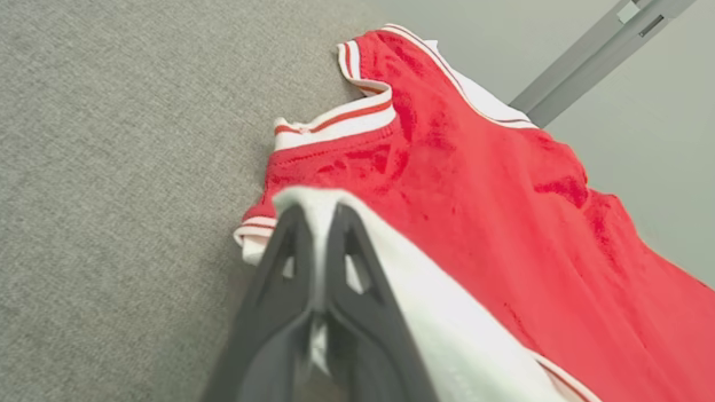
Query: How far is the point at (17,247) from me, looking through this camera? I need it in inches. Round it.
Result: Estimated at 6 inches.
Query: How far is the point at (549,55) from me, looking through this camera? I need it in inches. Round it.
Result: Estimated at 32 inches.
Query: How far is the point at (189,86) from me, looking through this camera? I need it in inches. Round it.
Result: Estimated at 9 inches.
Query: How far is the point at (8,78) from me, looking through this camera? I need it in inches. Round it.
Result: Estimated at 7 inches.
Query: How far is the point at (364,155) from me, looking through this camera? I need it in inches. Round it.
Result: Estimated at 11 inches.
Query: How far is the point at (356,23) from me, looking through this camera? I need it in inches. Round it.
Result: Estimated at 16 inches.
